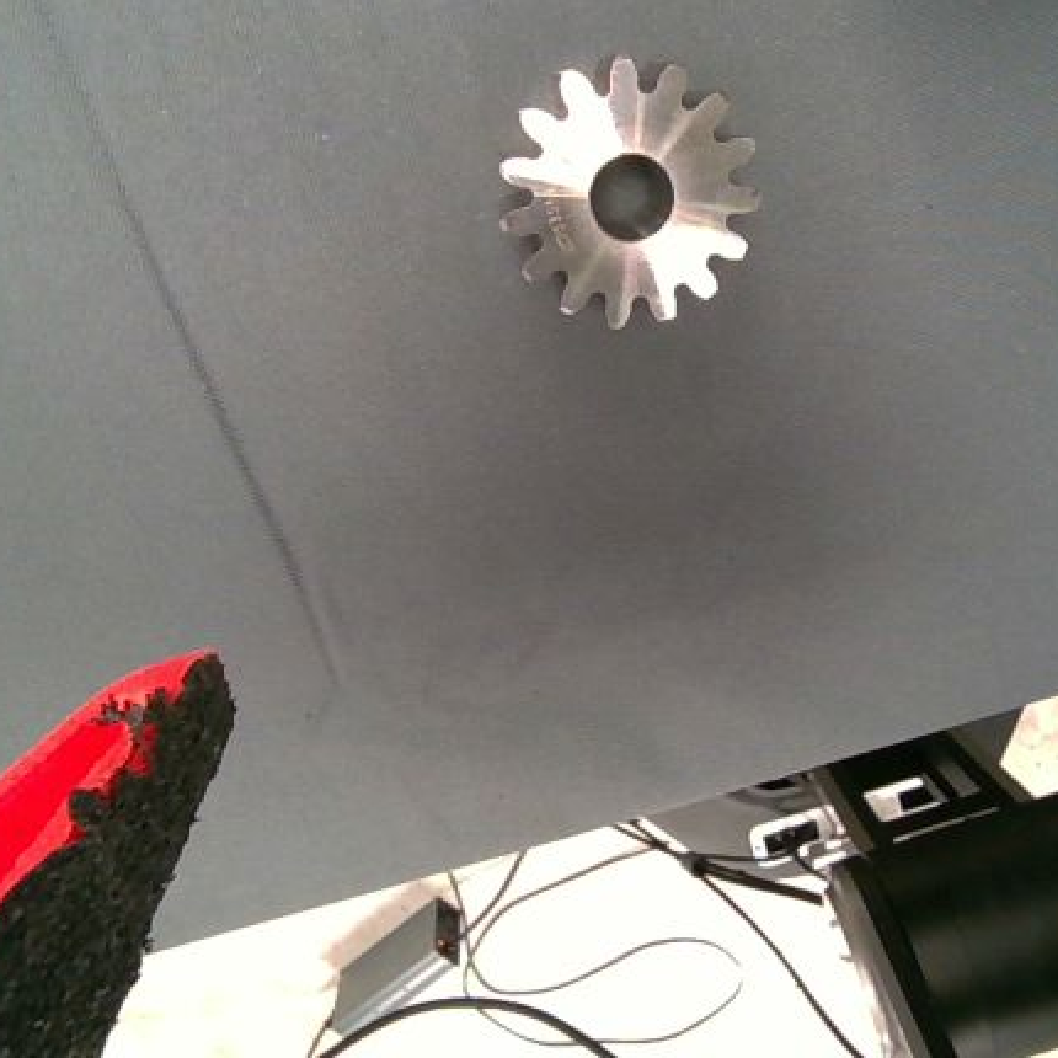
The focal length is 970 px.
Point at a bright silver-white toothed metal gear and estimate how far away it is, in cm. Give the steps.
Location: (628, 232)
Endpoints: (629, 60), (629, 316)
Apparent span = 316 − 60 = 256 px
True span ≈ 4.9 cm
Depth = focal length × true span ÷ apparent span = 970 × 4.9 ÷ 256 = 18.6 cm
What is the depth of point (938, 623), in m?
0.275
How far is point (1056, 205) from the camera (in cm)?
23.3
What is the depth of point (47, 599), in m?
0.240
